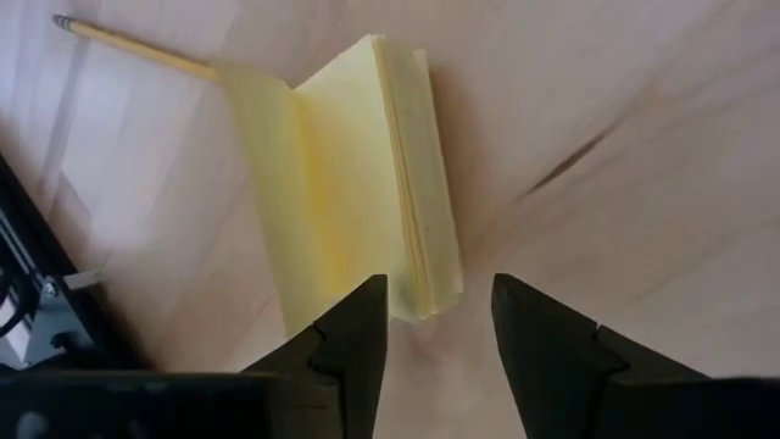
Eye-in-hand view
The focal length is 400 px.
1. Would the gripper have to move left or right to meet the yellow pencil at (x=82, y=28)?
Left, I think.
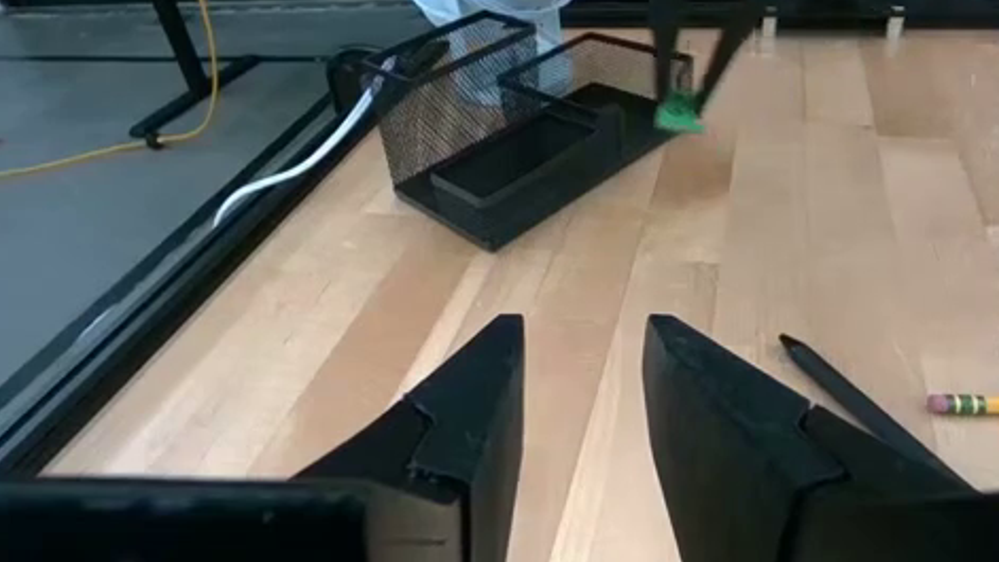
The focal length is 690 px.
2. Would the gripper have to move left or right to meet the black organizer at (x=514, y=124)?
Left, I think.
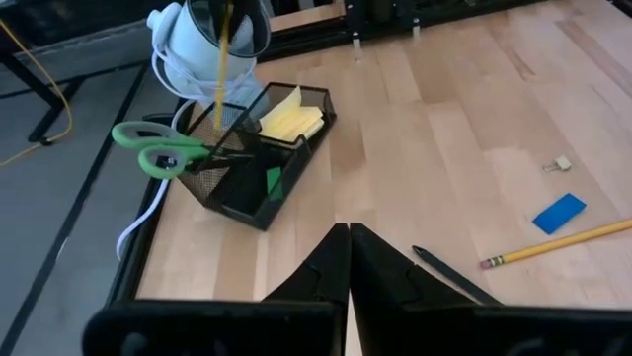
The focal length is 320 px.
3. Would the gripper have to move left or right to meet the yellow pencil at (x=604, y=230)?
Right, I think.
